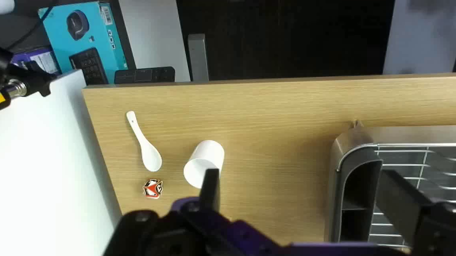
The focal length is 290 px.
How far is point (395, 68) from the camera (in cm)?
116.9
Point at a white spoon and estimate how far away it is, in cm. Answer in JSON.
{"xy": [145, 144], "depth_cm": 63.6}
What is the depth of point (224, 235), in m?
0.09
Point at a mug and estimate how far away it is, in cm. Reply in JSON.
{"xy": [212, 152], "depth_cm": 58.6}
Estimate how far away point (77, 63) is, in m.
0.73
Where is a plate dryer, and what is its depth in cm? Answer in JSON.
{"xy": [355, 135], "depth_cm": 50.6}
